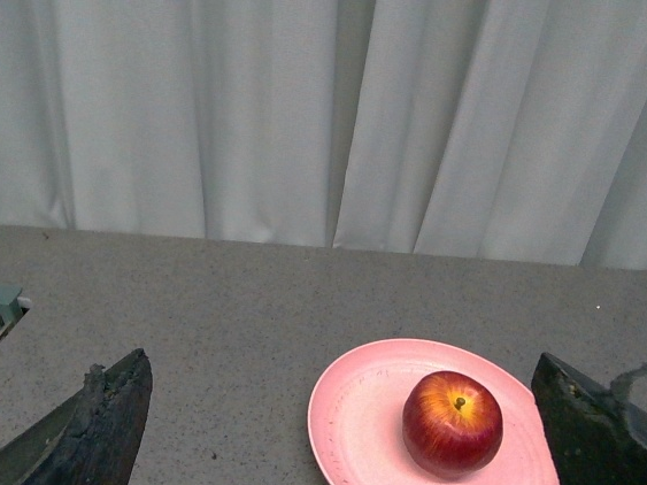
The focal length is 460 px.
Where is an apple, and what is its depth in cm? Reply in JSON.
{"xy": [451, 420], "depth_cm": 35.8}
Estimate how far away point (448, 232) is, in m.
0.703
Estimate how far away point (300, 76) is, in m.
0.586
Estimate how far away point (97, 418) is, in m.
0.076
